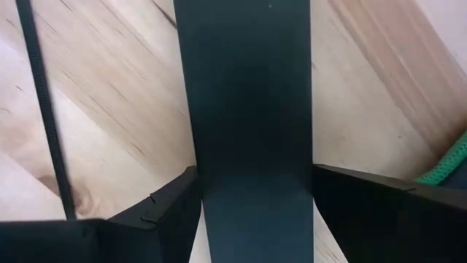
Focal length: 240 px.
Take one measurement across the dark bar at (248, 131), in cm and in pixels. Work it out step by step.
True size ≈ 4.8 cm
Edge pixels: (192, 132), (310, 130)
Apparent size = √((310 − 192)² + (132 − 130)²) = 118 px
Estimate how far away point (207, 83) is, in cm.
9.2
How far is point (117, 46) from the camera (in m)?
0.093
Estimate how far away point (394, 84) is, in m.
0.102
